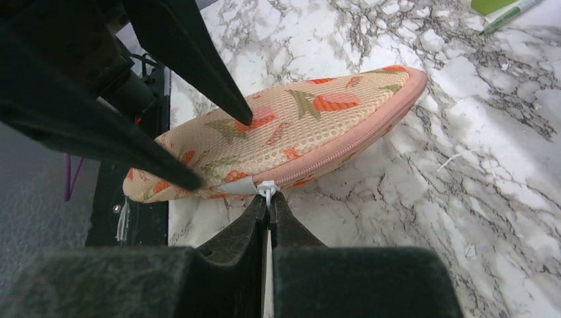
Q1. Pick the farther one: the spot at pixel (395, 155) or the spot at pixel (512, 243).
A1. Of the spot at pixel (395, 155) and the spot at pixel (512, 243), the one sitting further away is the spot at pixel (395, 155).

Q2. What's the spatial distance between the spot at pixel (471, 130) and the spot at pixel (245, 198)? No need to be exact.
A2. Straight-line distance, the spot at pixel (471, 130) to the spot at pixel (245, 198): 231 millimetres.

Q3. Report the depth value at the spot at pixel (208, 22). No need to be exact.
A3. From the viewpoint of this photo, the spot at pixel (208, 22) is 566 millimetres away.

